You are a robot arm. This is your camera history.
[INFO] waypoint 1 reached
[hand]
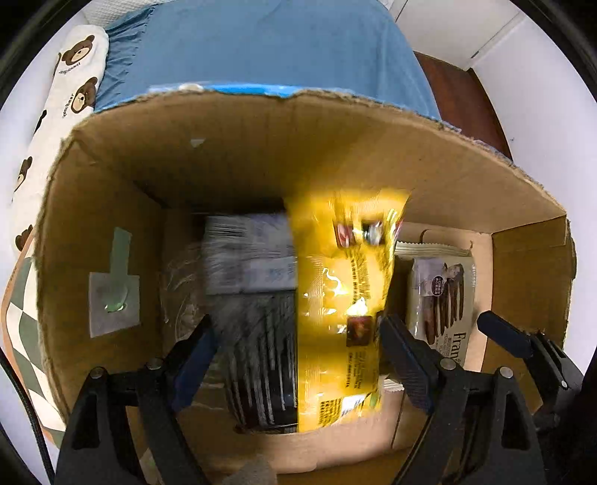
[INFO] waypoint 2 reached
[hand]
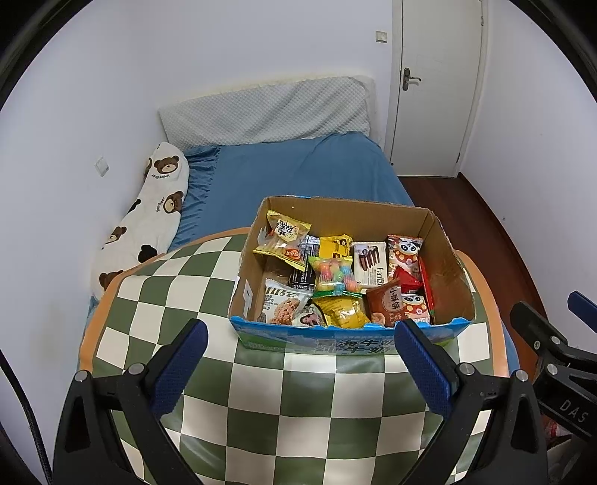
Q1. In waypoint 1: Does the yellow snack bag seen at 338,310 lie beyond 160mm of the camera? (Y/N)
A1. N.

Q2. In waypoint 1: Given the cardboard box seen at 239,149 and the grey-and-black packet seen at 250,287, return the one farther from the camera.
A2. The grey-and-black packet.

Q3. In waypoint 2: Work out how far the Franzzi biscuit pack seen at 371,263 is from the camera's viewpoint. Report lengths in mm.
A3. Roughly 397mm.

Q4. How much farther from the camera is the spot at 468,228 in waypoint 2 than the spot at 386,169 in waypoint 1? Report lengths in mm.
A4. 1338mm.

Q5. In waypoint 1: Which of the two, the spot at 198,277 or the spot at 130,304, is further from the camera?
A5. The spot at 198,277.

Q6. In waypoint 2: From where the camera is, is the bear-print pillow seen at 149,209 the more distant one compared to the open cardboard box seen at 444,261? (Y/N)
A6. Y.

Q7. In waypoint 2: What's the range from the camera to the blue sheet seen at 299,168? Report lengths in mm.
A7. Roughly 1212mm.

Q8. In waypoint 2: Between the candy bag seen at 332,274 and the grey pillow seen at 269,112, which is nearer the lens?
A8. The candy bag.

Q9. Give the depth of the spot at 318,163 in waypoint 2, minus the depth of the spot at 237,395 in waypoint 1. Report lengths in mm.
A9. 1110mm.

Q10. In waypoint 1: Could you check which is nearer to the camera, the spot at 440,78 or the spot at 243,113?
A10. The spot at 243,113.

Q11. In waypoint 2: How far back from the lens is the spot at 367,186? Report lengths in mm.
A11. Roughly 1063mm.

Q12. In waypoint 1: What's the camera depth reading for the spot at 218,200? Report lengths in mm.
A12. Roughly 129mm.

